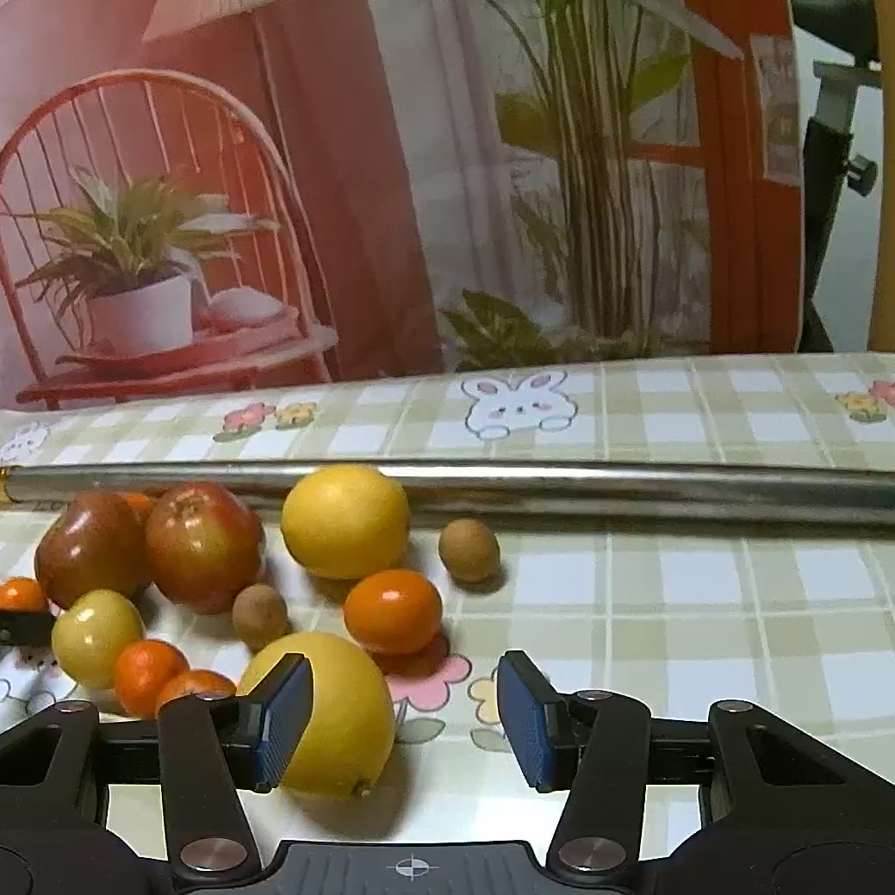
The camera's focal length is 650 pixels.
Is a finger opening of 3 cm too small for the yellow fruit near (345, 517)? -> yes
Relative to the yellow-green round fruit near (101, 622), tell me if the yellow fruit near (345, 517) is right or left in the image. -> right
